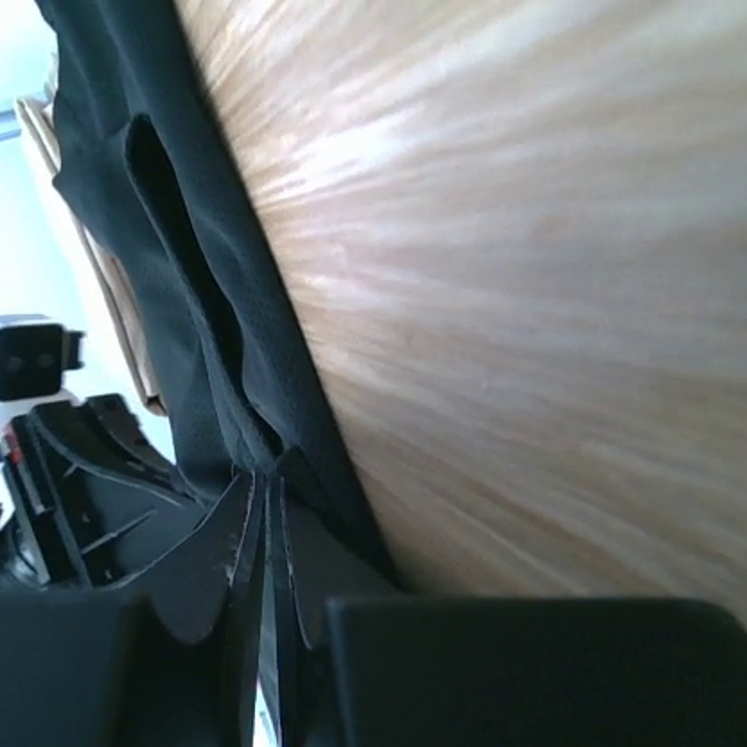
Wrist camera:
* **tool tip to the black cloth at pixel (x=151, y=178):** 8 centimeters
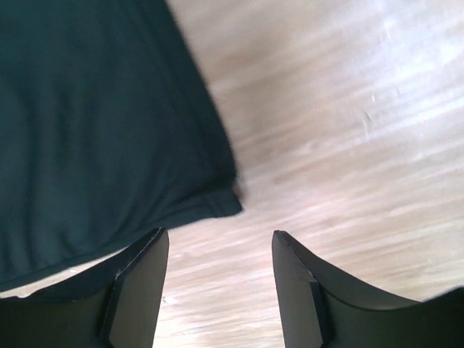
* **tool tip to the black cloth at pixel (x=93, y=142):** 9 centimeters
